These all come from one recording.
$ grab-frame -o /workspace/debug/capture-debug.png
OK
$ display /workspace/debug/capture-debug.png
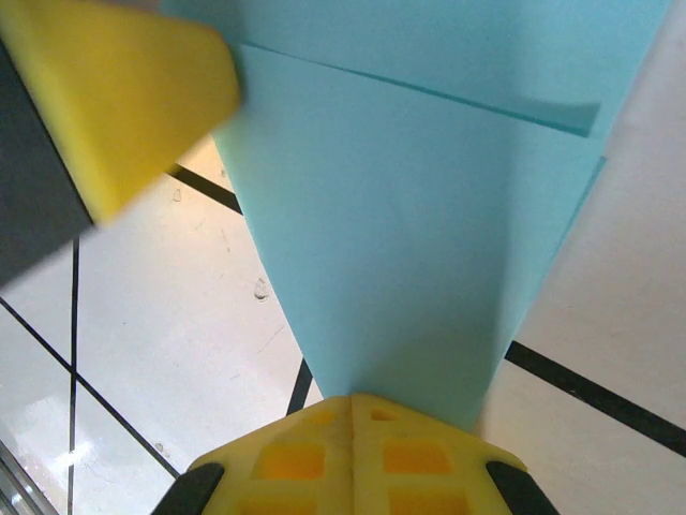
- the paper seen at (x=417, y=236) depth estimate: 8 cm.
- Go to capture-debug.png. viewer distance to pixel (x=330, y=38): 8 cm.
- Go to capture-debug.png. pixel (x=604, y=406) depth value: 7 cm.
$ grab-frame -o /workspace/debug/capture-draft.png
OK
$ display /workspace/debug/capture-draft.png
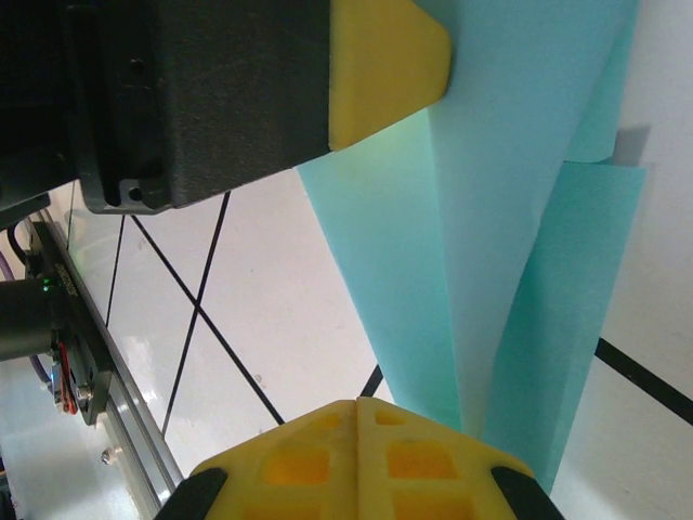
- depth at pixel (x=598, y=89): 8 cm.
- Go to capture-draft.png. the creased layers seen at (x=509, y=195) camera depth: 10 cm.
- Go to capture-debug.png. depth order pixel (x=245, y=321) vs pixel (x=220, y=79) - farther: Pixel (x=245, y=321).
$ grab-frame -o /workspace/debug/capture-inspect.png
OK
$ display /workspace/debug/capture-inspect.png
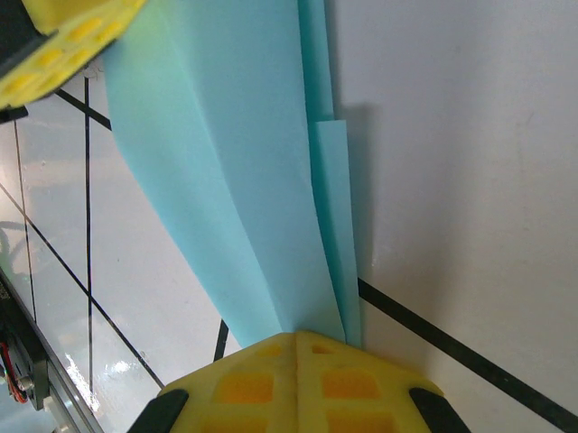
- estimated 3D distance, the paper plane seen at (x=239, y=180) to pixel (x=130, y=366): 13 cm.
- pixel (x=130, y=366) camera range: 17 cm.
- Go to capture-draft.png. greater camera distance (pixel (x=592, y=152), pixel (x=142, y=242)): Pixel (x=142, y=242).
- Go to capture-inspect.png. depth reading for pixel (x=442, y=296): 7 cm.
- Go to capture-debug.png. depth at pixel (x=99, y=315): 15 cm.
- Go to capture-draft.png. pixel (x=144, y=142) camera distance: 9 cm.
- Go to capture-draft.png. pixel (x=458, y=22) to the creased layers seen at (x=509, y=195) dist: 4 cm.
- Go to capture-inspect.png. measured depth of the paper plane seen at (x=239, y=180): 9 cm.
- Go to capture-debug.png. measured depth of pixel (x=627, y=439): 7 cm.
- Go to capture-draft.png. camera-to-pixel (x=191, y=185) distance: 9 cm.
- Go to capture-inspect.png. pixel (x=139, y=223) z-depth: 14 cm.
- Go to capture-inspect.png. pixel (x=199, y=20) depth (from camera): 9 cm.
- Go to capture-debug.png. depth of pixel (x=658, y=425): 6 cm.
